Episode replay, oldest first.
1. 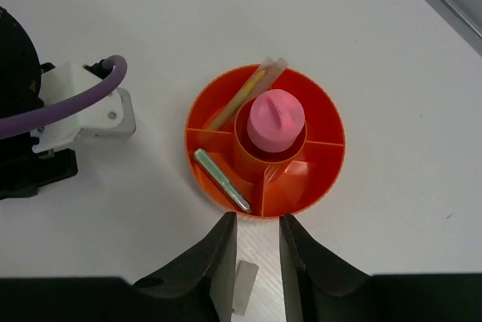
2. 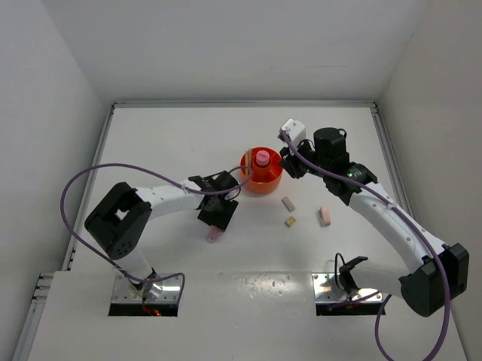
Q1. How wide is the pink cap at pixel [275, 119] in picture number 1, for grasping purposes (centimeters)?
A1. 4.1

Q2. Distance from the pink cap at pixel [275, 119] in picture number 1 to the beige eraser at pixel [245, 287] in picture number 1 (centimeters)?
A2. 20.1

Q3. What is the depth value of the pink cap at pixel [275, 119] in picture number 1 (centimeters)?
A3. 24.1

